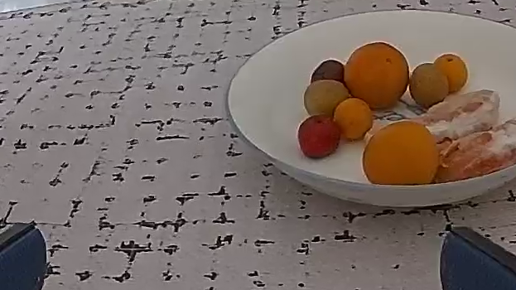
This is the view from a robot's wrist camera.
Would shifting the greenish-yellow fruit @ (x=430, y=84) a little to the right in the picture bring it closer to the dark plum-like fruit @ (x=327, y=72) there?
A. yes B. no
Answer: B. no
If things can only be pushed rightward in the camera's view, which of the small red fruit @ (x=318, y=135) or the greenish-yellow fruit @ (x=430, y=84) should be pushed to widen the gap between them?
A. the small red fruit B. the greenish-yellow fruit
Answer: B. the greenish-yellow fruit
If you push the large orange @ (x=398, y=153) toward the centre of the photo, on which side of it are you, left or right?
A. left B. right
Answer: B. right
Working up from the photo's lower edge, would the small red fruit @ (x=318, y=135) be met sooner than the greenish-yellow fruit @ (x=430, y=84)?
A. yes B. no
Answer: A. yes
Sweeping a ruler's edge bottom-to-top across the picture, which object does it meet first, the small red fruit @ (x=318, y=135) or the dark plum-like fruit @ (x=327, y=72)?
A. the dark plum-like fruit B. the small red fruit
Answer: B. the small red fruit
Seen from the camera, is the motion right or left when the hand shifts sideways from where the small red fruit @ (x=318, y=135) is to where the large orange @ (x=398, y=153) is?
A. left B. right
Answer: B. right
